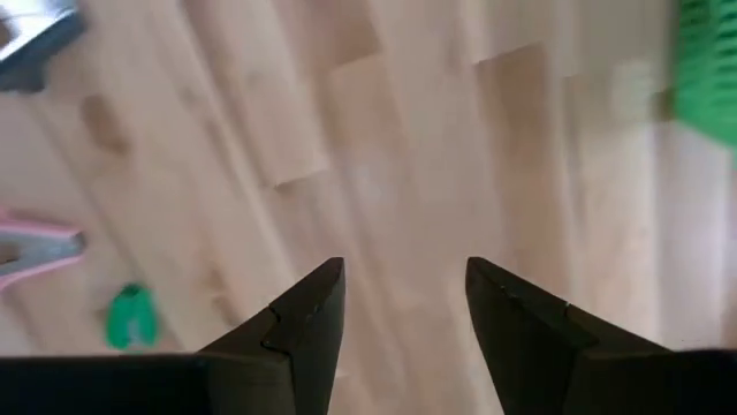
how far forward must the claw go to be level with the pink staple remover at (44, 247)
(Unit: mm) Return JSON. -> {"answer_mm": 87}
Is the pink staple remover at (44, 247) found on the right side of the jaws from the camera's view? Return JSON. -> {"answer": false}
